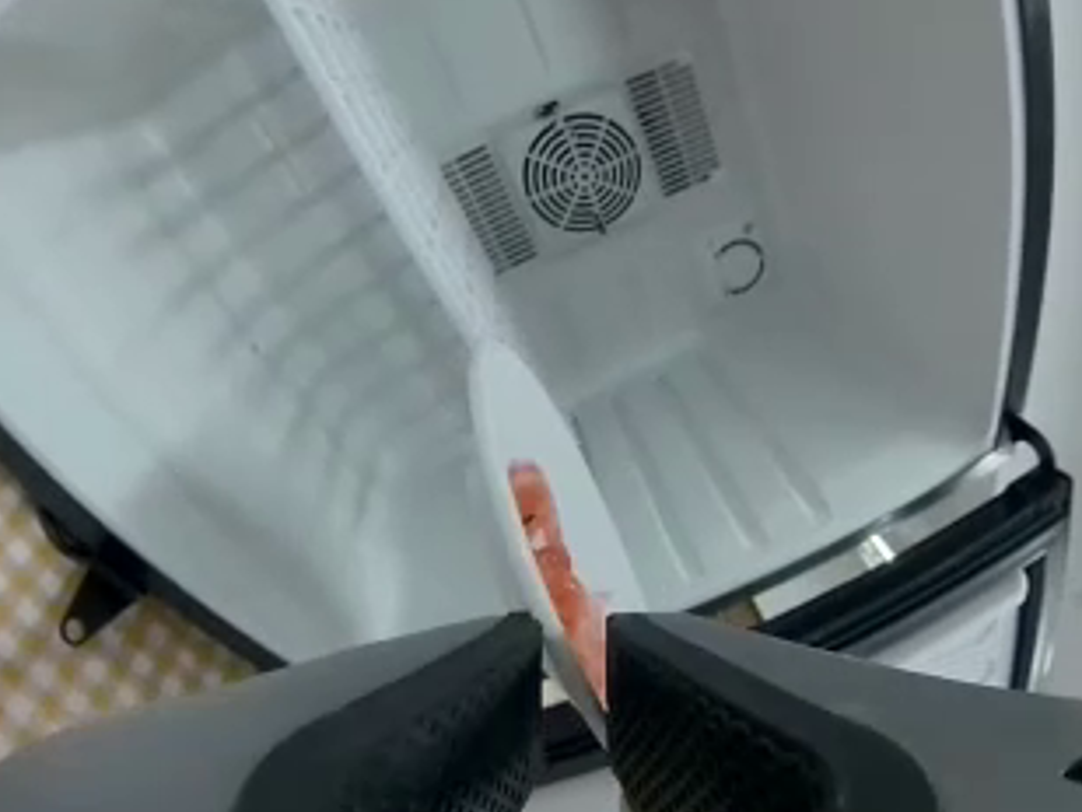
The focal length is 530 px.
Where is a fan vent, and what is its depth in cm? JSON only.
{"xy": [586, 166], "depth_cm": 33.8}
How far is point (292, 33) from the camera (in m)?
0.143
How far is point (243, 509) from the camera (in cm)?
26.2
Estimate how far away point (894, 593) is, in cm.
23.8
